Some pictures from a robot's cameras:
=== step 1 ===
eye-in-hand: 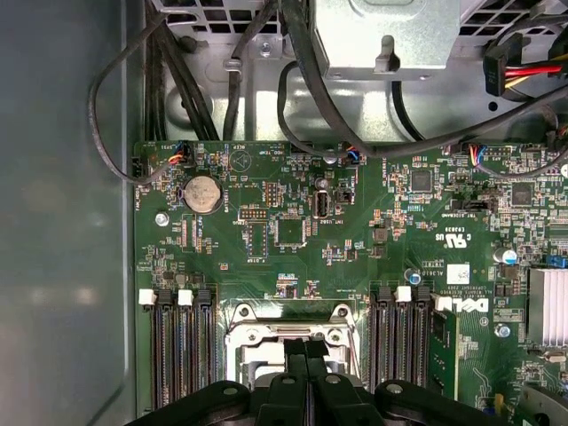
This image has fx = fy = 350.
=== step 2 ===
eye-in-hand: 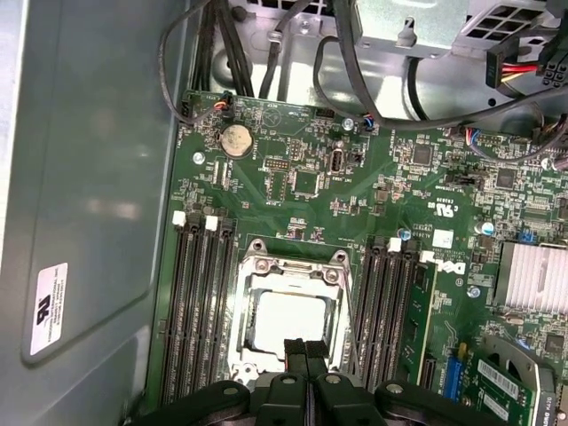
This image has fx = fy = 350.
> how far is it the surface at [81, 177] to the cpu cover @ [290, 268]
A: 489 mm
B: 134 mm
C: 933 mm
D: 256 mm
B
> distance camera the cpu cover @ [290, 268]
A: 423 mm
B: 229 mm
B
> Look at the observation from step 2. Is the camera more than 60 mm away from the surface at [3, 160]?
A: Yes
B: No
A
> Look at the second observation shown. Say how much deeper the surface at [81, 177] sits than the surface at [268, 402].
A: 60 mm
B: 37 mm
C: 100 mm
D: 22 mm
B
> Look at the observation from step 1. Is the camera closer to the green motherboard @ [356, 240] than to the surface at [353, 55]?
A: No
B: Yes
A
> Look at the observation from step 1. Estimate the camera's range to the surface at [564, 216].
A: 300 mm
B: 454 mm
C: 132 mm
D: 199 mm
D
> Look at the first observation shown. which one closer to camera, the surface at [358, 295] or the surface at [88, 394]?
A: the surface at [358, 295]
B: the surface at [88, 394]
B
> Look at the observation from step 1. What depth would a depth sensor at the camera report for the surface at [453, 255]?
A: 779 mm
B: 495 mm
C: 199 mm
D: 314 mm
C
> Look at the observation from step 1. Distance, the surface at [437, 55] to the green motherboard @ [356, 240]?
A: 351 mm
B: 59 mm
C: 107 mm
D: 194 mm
C
